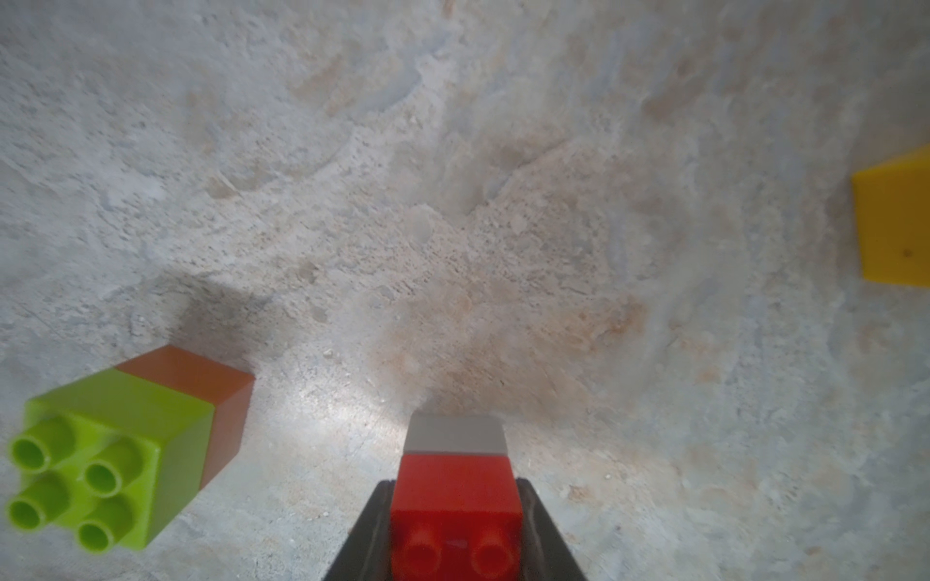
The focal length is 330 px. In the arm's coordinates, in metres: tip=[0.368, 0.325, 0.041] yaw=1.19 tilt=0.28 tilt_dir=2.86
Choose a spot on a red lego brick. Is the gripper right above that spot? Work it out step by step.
Red lego brick: pixel (455, 502)
Where the gripper would land: (452, 494)
Gap right in the picture ≈ 0.001 m
Gap up in the picture ≈ 0.012 m (measured in the arm's xy plane; from this camera angle, the point appears below the landing spot)
Picture right, in the arm's axes = (cos(yaw), sin(yaw)) = (cos(1.19), sin(1.19)) = (0.372, 0.928)
Picture up, in the arm's axes = (-sin(yaw), cos(yaw)) = (-0.928, 0.372)
Move = gap right × picture right + gap up × picture up = 0.001 × (0.372, 0.928) + 0.012 × (-0.928, 0.372) = (-0.011, 0.005) m
New position = tip + move = (0.368, 0.325) + (-0.011, 0.005) = (0.357, 0.330) m
Length of the move = √((-0.011)² + 0.005²) = 0.012 m
Lined up (within 0.02 m)? 0.012 < 0.02, so yes
